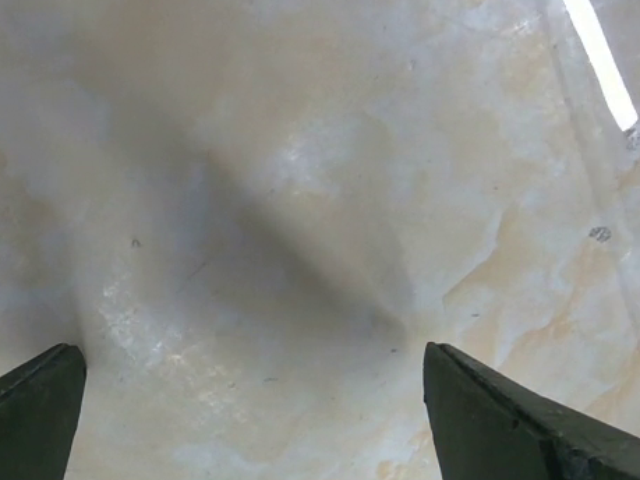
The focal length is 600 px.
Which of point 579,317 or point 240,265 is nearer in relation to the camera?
point 240,265

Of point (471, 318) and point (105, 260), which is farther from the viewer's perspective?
point (471, 318)

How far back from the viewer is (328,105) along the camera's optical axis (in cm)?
13.7

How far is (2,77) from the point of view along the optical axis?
121 millimetres

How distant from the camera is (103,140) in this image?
13.0 cm

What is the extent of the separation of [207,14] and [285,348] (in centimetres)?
8.2

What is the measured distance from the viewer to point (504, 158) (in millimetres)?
149

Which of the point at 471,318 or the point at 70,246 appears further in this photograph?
the point at 471,318

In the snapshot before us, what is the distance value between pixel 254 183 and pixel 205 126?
17 mm

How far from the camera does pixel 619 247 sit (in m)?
0.164

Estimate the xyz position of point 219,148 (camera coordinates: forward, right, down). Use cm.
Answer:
(13.5, -2.3, -2.0)

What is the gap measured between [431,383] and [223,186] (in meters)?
0.067

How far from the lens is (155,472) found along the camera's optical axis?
6.45 inches

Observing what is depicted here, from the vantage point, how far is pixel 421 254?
0.154 m

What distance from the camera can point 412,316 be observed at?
0.160m

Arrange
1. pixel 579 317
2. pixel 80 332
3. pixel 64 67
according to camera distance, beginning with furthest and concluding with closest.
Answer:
pixel 579 317 > pixel 80 332 > pixel 64 67

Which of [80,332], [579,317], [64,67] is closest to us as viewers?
[64,67]

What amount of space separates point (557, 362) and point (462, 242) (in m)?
0.049

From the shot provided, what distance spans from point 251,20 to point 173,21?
0.016m

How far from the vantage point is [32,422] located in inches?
4.22

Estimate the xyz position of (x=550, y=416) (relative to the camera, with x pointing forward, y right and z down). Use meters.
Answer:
(0.099, 0.037, 0.028)

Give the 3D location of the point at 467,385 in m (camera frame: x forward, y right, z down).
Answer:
(0.121, 0.029, 0.029)

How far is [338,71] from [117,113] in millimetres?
49
